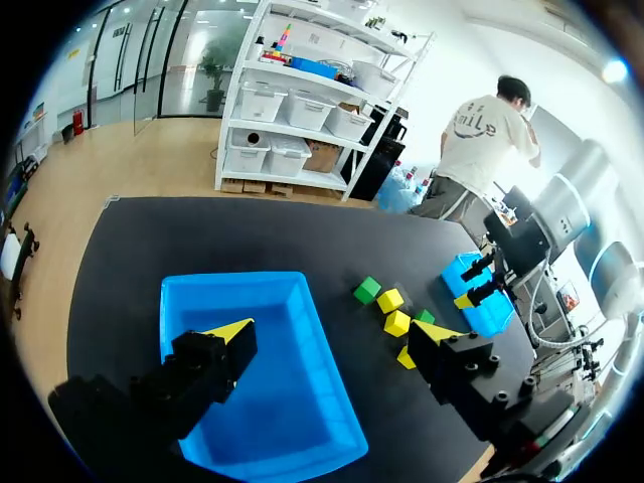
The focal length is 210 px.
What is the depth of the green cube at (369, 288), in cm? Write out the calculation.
Real span ≈ 4.2 cm
Edges: (359, 299), (377, 282)
Apparent span = sqrt((377 - 359)^2 + (299 - 282)^2) = 25 px
Depth = focal length * real span / apparent span = 210 * 4.2 / 25 = 35.3 cm
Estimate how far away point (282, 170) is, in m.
1.476
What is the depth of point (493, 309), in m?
0.472
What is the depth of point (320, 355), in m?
0.212
